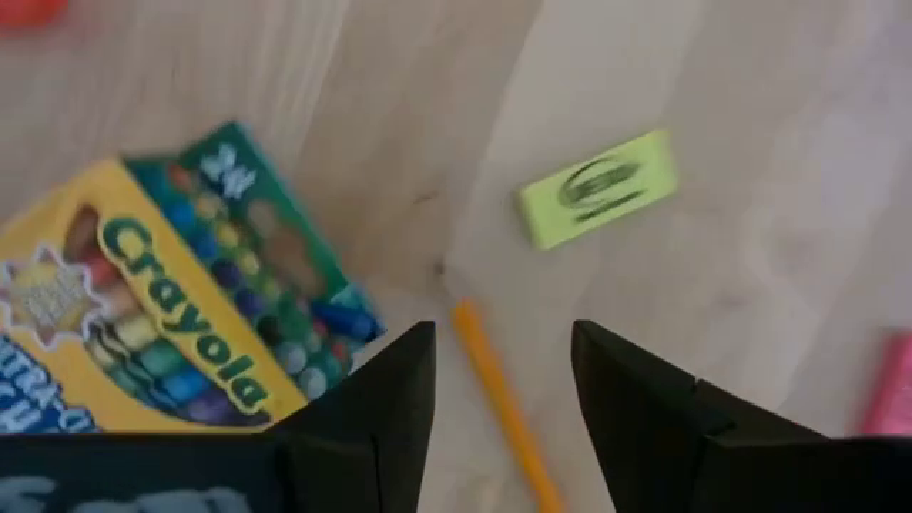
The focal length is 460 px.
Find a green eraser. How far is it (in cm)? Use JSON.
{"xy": [624, 178], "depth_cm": 13.6}
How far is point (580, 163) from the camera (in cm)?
13.8
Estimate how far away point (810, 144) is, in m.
0.15
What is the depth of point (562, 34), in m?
0.13
